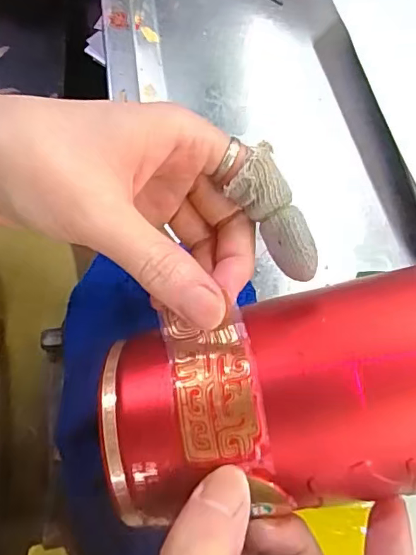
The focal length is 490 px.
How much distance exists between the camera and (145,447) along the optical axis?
211mm

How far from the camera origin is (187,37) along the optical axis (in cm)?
38.7

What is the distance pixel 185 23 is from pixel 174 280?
0.30 metres

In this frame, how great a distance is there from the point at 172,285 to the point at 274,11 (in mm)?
322

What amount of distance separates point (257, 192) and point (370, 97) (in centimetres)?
21.7

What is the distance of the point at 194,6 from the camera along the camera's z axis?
1.278 ft

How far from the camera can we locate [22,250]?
40.3 centimetres

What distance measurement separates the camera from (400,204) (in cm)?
36.4

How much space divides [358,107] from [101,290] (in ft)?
0.81

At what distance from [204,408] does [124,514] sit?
5.7cm

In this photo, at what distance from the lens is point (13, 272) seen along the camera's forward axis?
0.40m

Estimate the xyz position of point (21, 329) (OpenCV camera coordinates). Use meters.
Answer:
(-0.139, 0.036, 0.379)

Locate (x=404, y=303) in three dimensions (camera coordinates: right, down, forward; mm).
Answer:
(80, 9, 206)

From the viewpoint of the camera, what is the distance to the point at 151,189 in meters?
0.22

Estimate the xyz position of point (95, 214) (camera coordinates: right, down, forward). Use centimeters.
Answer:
(-4.0, -2.3, 17.2)

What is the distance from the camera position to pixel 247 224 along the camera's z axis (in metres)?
0.22

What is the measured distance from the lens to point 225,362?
0.641ft
